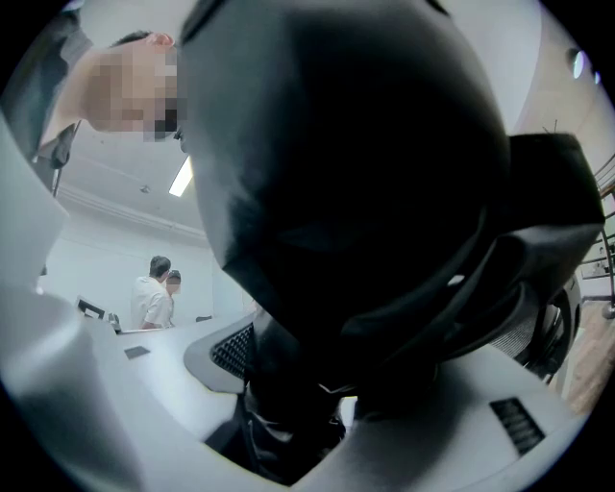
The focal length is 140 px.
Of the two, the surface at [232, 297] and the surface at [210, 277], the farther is the surface at [210, 277].
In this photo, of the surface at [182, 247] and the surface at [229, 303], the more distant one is the surface at [182, 247].
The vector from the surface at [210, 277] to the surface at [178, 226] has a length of 1.15 m.
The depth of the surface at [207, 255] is 2.51 m.
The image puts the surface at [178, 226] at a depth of 2.17 m.
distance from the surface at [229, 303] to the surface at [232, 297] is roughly 0.13 m
